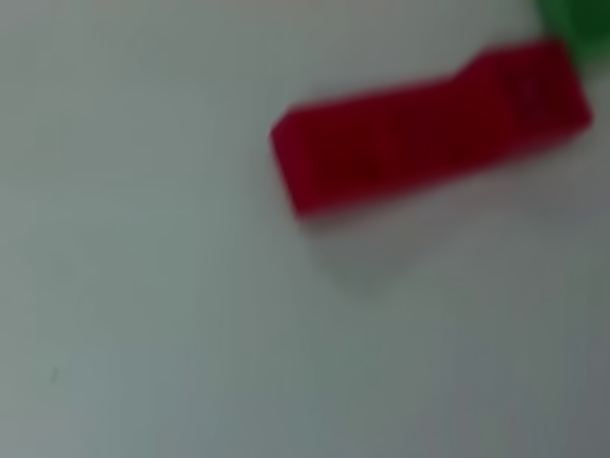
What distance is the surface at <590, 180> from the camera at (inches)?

Looks like 8.3 inches.

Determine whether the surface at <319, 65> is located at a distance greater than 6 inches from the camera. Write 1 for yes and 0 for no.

1

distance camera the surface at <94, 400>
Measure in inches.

Depth: 7.6 inches.

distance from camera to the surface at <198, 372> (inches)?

Around 7.7 inches.

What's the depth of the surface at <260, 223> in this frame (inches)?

I'd say 8.0 inches.

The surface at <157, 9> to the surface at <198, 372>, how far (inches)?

approx 2.4 inches

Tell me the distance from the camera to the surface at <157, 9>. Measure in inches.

About 8.2 inches from the camera.

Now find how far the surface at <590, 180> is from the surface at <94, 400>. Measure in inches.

Straight line: 3.4 inches.

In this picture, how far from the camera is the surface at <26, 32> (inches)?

Depth: 8.1 inches.

